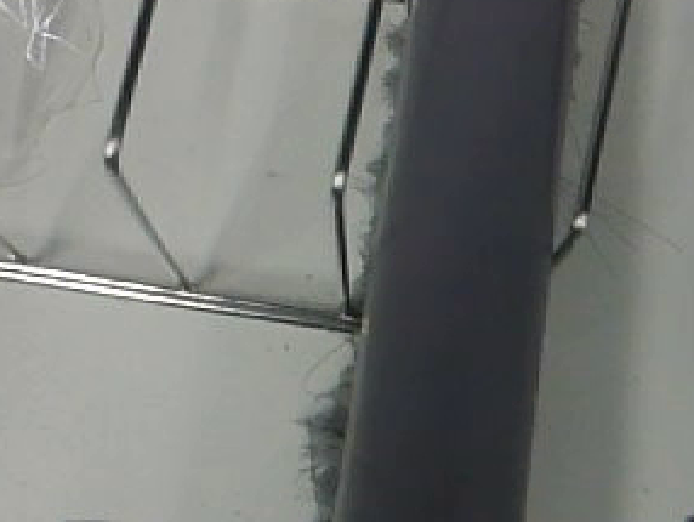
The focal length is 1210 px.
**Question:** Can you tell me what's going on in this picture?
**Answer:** A wide dark bar with fuzzy, bristly edges runs down a close-up view, in front of thin bent metal wires and a shiny metal rod against a pale grey surface.

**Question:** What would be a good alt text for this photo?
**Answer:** Close-up of a dark bar crossing in front of bent metal wires on a pale background.

**Question:** Tell me the distance from the viewpoint to the point located at (457, 236). Answer in cm.
**Answer:** Roughly 19.9 centimeters.

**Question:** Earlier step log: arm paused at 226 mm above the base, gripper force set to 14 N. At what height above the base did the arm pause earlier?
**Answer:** 226 mm

